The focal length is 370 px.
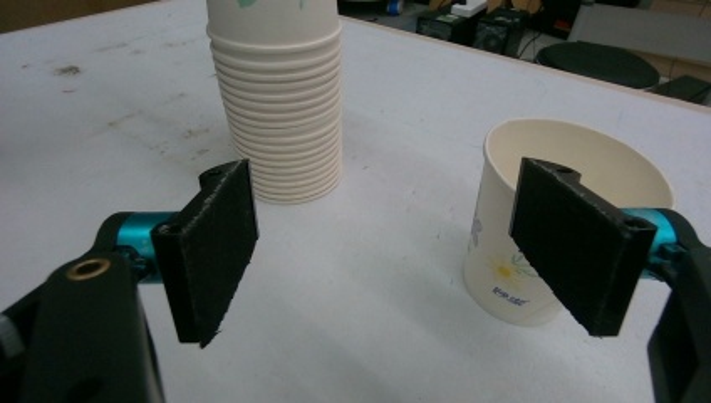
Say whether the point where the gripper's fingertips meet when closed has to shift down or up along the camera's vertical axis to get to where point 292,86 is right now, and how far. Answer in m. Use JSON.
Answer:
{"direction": "up", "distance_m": 0.066}

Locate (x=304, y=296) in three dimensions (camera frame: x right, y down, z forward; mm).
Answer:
(-27, 50, 190)

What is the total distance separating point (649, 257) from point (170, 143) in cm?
30.5

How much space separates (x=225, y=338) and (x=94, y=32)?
50.1cm

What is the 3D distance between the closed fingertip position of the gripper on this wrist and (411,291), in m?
0.094

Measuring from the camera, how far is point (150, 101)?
0.341 metres

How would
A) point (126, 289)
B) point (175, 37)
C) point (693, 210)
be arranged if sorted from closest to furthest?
point (126, 289)
point (693, 210)
point (175, 37)

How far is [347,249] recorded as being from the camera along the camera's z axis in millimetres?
214

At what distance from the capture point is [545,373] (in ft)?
0.536

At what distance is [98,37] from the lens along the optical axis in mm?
461

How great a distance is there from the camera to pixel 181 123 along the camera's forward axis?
31.2cm

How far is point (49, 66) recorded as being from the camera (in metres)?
0.395

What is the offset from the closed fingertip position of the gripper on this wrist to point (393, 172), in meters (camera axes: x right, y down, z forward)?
(0.019, -0.028, 0.156)

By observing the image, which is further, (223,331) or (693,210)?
(693,210)

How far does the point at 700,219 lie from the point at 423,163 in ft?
0.607

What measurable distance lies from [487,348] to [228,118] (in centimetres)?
18.7

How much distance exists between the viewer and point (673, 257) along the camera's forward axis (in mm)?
72

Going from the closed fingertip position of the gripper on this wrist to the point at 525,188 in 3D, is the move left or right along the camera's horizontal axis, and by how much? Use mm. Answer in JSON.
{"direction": "right", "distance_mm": 40}

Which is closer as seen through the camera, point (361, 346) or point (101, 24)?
point (361, 346)

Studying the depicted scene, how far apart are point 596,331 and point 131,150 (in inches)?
12.24

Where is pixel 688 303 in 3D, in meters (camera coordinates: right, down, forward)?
(0.058, 0.018, 0.063)

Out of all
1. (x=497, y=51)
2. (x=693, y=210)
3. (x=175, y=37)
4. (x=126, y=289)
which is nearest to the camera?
(x=126, y=289)

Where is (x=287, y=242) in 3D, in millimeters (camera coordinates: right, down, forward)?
(-40, 25, 216)

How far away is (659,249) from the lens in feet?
0.243

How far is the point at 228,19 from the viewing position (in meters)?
0.170

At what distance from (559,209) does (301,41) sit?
143mm

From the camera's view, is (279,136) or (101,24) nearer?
(279,136)
